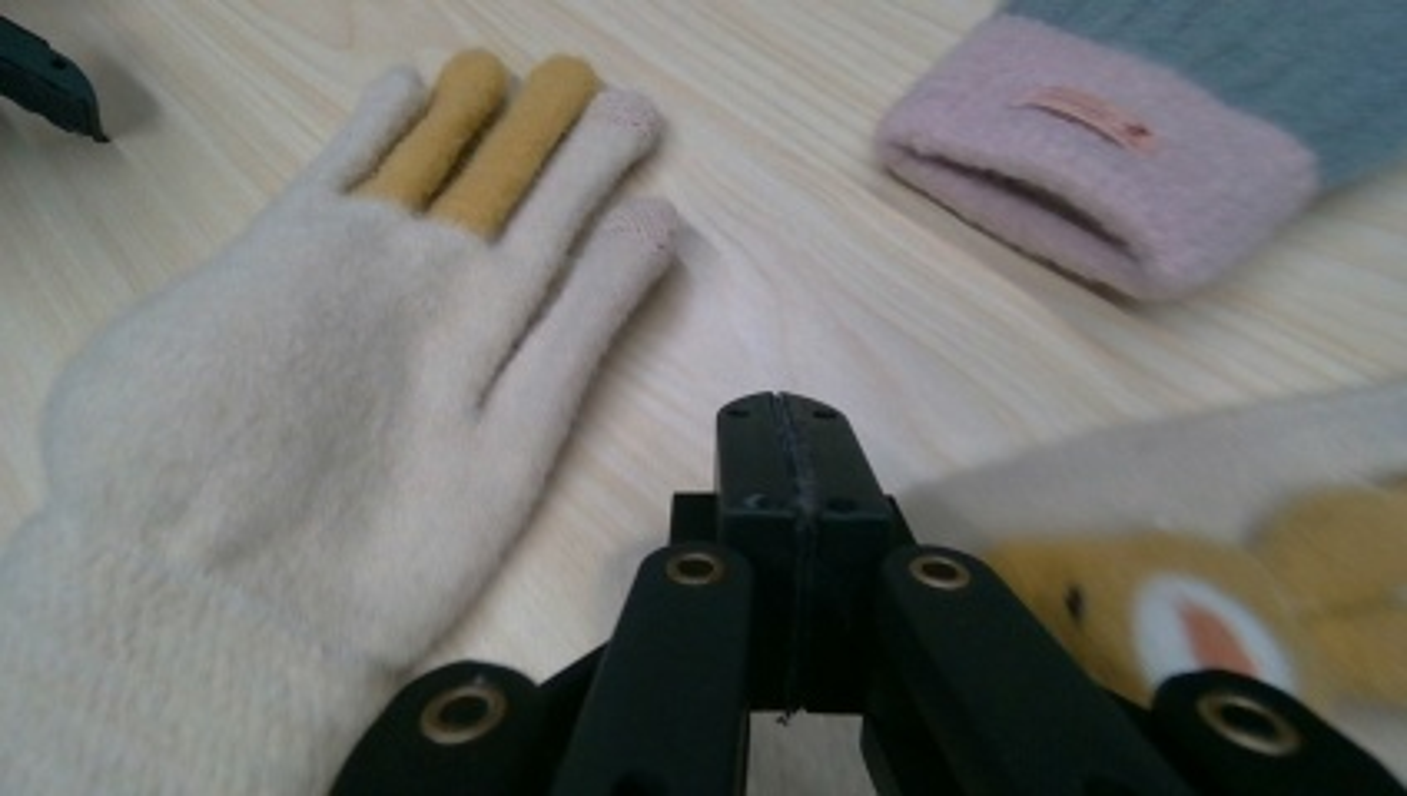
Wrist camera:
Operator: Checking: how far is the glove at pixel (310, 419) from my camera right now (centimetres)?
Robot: 14.0 cm.
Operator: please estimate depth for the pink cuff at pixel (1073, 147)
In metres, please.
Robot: 0.149 m.
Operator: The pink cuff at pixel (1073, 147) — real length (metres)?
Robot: 0.078 m.
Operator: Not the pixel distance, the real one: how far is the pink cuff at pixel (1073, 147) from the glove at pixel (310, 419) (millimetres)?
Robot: 164 mm.
